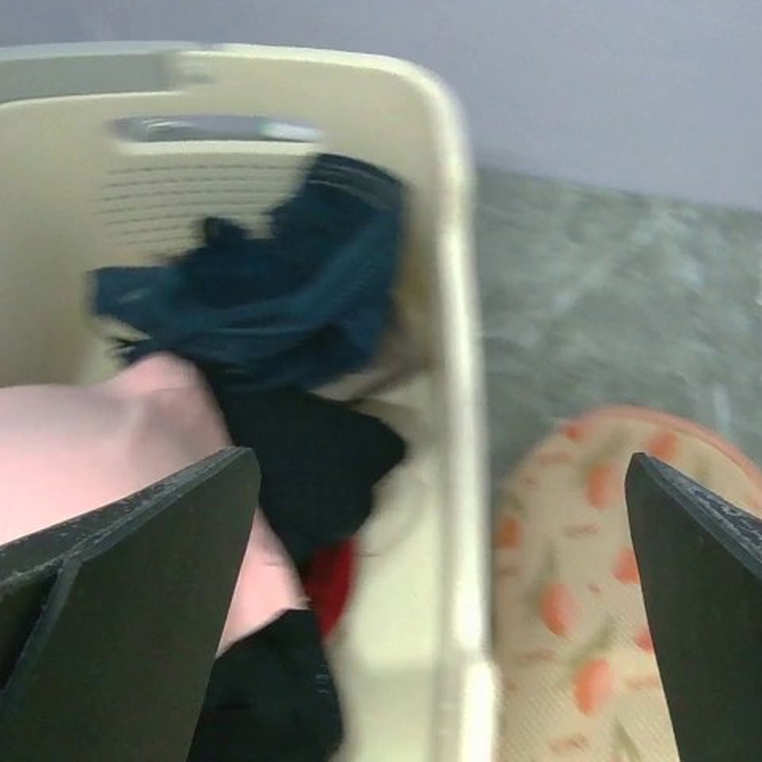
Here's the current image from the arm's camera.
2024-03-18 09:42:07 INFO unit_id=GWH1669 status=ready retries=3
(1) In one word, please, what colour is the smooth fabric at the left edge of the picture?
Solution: Pink
(2) Would the point near (x=35, y=461) remain out ahead of the end effector after it moves 0.038 m forward?
Solution: Yes.
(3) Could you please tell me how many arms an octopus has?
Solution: Eight arms
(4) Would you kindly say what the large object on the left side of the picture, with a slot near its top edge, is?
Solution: It is a cream-coloured plastic basket with fabric items inside.
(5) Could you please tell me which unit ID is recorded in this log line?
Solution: GWH1669
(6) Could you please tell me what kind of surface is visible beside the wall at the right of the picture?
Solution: A mottled grey surface
(7) Where does the point near (x=35, y=461) sit, left or right, with respect to the gripper?
Solution: left
